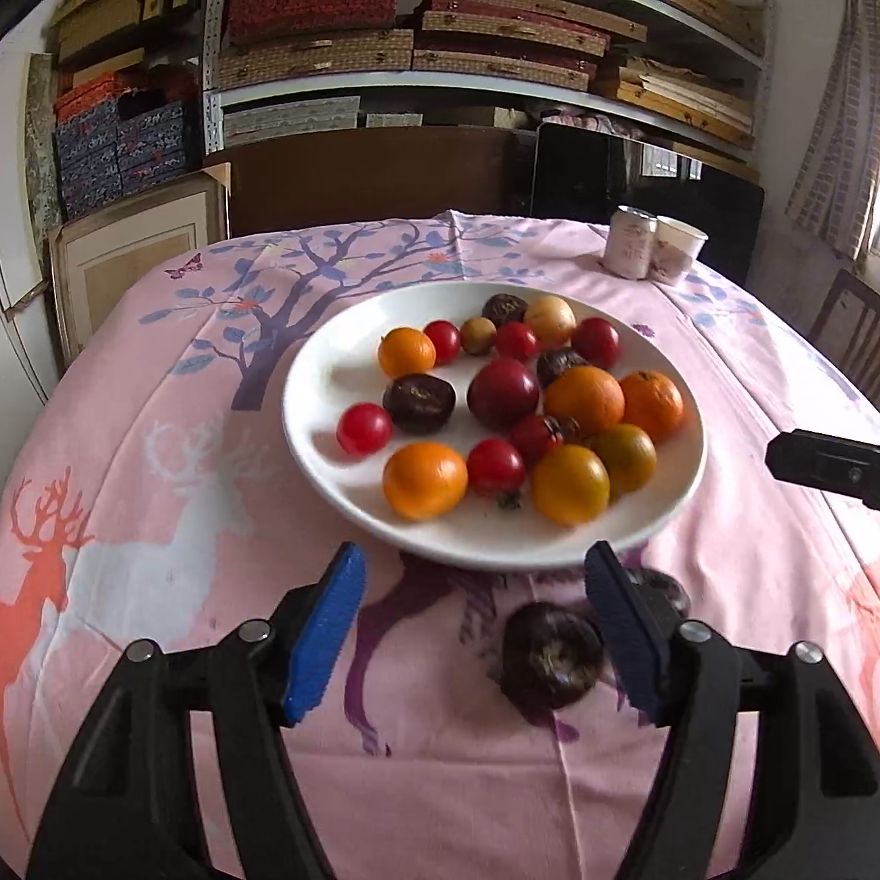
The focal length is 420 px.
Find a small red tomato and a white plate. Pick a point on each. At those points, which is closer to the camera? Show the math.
Small red tomato: at (365, 429), depth ~ 21.1 cm
White plate: at (335, 371), depth ~ 25.7 cm
Compare the depths: 21.1 < 25.7
Closer: small red tomato
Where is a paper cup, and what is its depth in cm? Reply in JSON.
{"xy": [677, 246], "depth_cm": 45.4}
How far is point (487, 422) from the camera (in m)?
0.242
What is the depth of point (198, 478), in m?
0.204
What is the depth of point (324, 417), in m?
0.229
